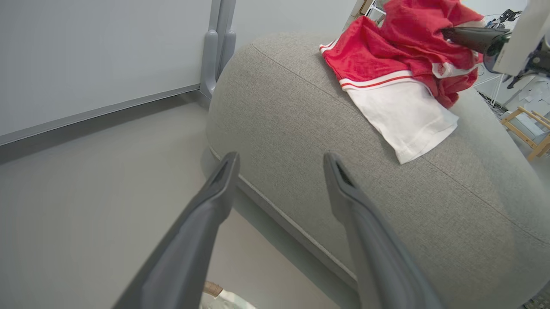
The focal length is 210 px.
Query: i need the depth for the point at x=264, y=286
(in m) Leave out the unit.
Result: 0.383
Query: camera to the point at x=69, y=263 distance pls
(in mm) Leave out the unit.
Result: 305
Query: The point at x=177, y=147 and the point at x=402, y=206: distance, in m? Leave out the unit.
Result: 0.504
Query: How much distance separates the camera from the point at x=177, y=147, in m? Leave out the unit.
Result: 0.538
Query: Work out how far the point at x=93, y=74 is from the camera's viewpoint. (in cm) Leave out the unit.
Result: 39.5
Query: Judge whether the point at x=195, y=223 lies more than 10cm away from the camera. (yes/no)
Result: no
